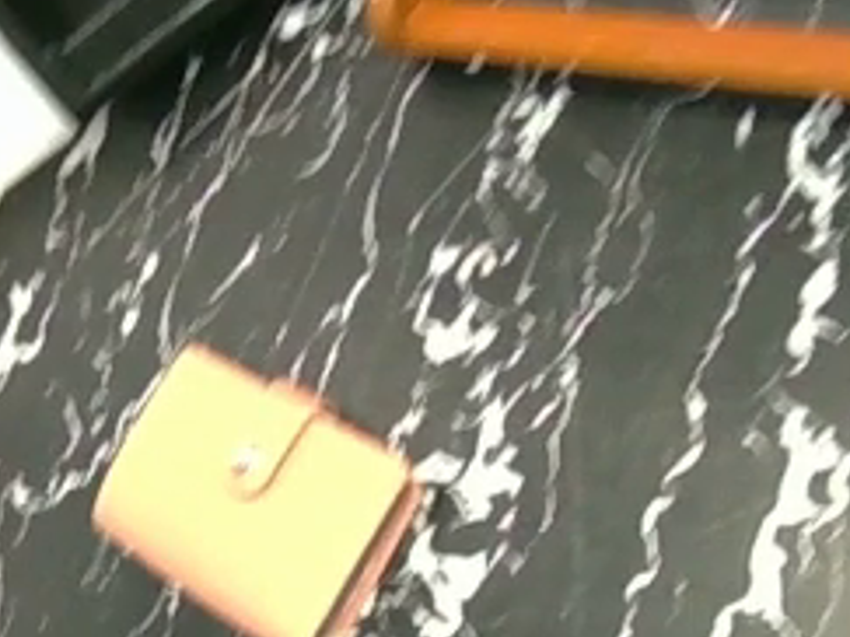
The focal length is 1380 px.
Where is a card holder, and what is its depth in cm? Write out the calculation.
Position in the image: (267, 505)
Edges: (194, 601), (324, 406)
Apparent span = √((324 - 194)² + (601 - 406)²) = 234 px
Physical span ≈ 8.0 cm
Depth = focal length · physical span / apparent span = 1380 · 8.0 / 234 = 47.2 cm
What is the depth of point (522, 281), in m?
0.47
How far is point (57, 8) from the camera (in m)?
0.57
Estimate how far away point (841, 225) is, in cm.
42.3
